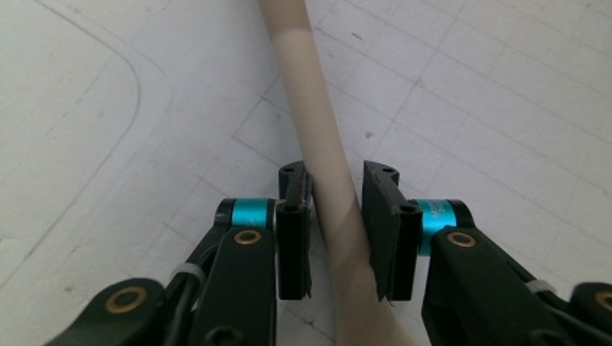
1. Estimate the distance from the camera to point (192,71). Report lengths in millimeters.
125
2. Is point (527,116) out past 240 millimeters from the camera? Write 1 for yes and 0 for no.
0
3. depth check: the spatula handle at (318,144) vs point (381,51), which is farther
point (381,51)
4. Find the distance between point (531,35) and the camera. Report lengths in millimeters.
135
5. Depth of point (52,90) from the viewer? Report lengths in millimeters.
121
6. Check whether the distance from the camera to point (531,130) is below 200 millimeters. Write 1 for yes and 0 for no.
1
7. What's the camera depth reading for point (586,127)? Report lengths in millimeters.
125
